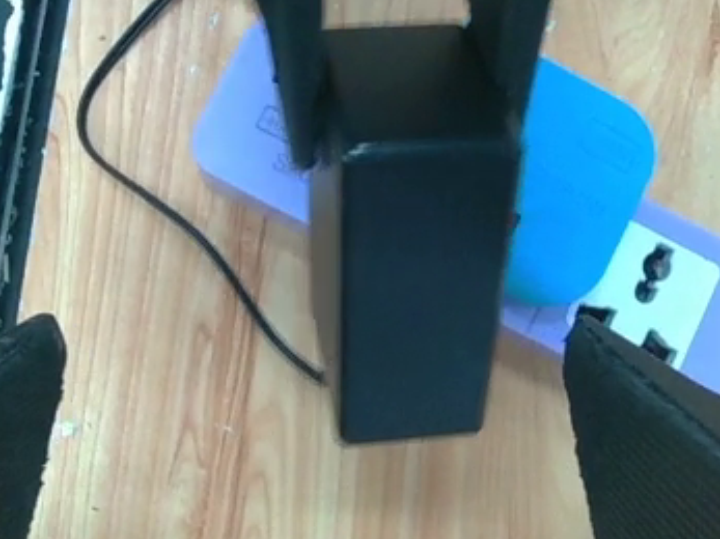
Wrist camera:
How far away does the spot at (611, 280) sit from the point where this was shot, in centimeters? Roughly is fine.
Roughly 24 centimetres.
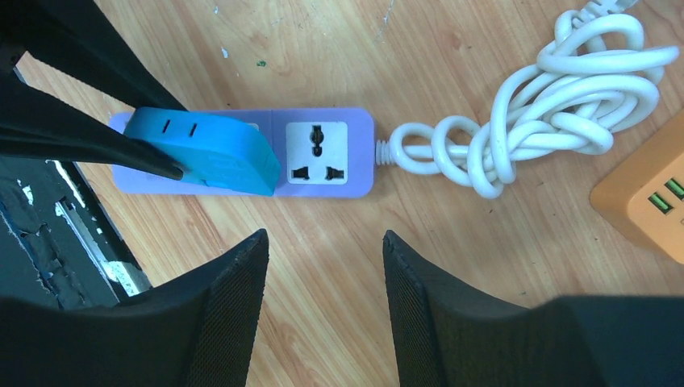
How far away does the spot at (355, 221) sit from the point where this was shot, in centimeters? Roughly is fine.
Roughly 22 centimetres.
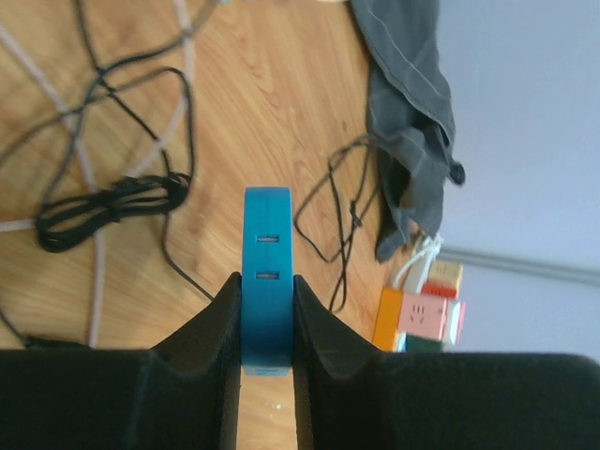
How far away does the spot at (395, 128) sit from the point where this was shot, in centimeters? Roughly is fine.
Roughly 46 centimetres.
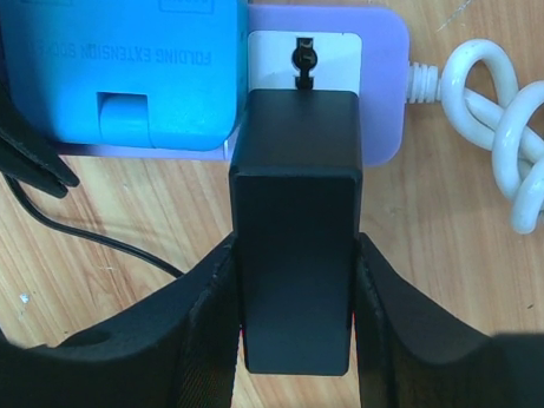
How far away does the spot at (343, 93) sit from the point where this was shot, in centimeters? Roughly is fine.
Roughly 14 centimetres.
